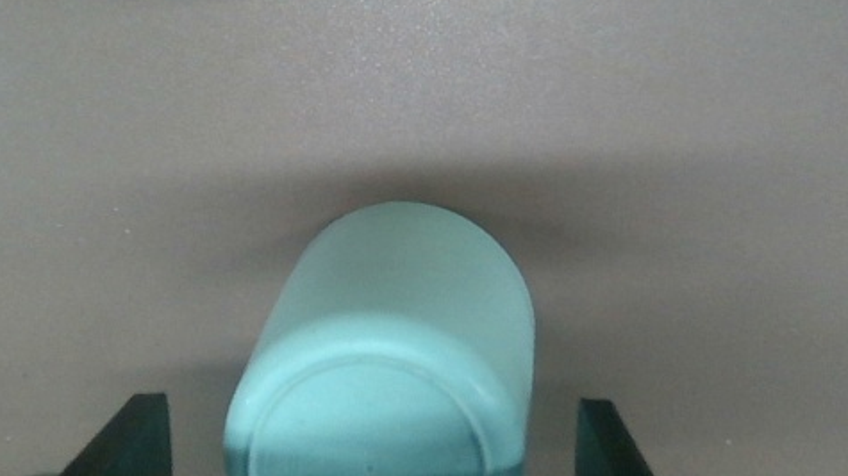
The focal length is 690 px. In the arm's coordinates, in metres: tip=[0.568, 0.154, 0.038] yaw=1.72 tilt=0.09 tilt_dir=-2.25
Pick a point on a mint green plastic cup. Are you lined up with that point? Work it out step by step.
Mint green plastic cup: at (381, 403)
Going straight down, the gripper lands at: (380, 416)
Error right in the image ~ 0.006 m
Error up in the image ~ 0.020 m
Image right, in the arm's axes = (cos(yaw), sin(yaw)) = (cos(1.72), sin(1.72)) = (-0.149, 0.989)
Image up, in the arm's axes = (-sin(yaw), cos(yaw)) = (-0.989, -0.149)
Move = error right * image right + error up * image up = 0.006 * (-0.149, 0.989) + 0.020 * (-0.989, -0.149) = (-0.021, 0.003) m
New position = tip + move = (0.568, 0.154) + (-0.021, 0.003) = (0.547, 0.157) m
Length of the move = sqrt((-0.021)**2 + 0.003**2) = 0.021 m
Lined up (within 0.02 m)? 0.021 >= 0.02, so no
